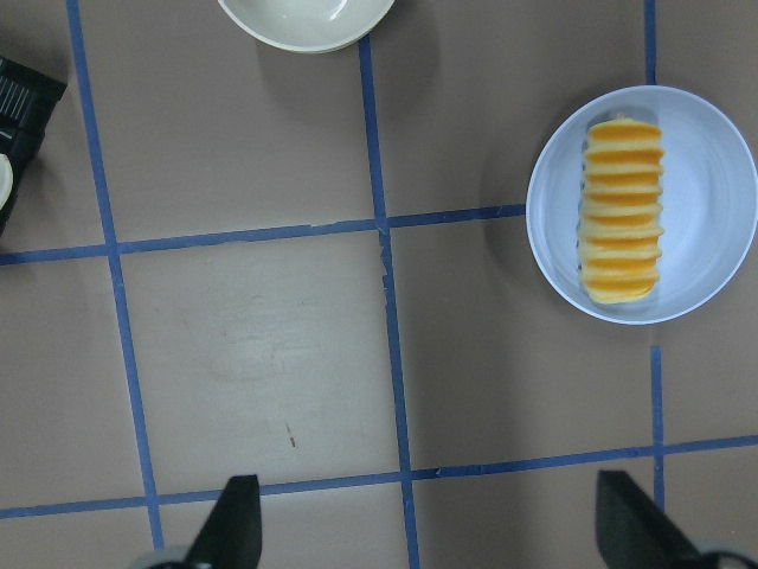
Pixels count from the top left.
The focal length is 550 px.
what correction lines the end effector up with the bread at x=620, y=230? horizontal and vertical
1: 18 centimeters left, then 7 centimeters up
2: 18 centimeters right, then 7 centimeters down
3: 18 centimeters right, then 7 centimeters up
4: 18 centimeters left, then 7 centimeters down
3
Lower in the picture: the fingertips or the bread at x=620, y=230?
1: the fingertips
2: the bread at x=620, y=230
1
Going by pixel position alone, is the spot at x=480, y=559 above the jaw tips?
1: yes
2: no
2
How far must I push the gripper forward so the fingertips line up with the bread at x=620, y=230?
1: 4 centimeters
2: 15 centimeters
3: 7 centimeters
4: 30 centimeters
4
